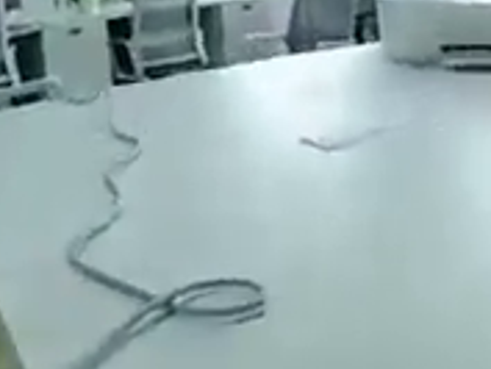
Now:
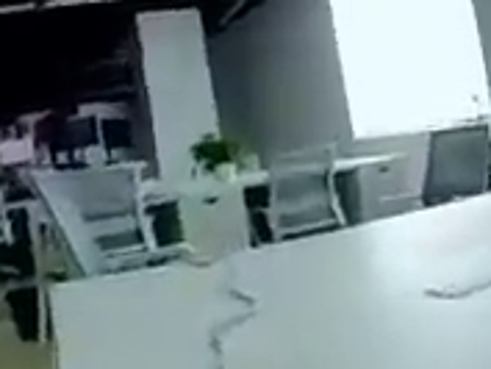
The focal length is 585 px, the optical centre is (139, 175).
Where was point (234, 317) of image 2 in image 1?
[121, 158]
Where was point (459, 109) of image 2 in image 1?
out of view
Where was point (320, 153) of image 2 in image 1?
out of view
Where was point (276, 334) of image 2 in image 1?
[163, 176]
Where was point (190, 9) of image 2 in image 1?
out of view
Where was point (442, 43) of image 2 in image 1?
out of view
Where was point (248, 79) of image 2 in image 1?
out of view
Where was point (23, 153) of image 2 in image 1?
out of view
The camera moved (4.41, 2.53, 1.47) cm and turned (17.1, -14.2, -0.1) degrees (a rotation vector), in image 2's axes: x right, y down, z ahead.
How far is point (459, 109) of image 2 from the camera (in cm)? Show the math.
In image 1: out of view, so can't triangulate
Estimated depth ≈ 343.0 cm
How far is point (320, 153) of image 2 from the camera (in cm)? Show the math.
In image 1: out of view, so can't triangulate
Estimated depth ≈ 337.8 cm
